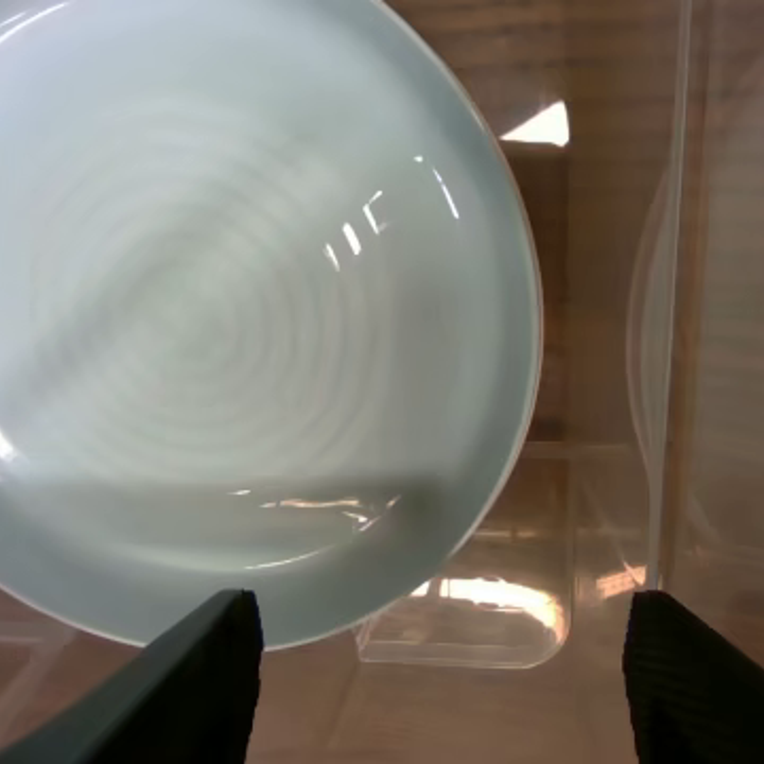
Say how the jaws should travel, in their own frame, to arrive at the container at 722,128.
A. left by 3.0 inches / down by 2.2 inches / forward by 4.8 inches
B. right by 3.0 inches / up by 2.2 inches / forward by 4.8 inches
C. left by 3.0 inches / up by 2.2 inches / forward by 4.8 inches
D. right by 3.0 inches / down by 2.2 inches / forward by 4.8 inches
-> B
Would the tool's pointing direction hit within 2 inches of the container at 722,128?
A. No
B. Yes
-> A
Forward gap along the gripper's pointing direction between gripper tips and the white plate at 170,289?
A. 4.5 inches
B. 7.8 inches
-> A
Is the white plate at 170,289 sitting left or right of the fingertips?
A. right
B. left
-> B
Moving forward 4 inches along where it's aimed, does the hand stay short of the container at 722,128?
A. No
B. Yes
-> B
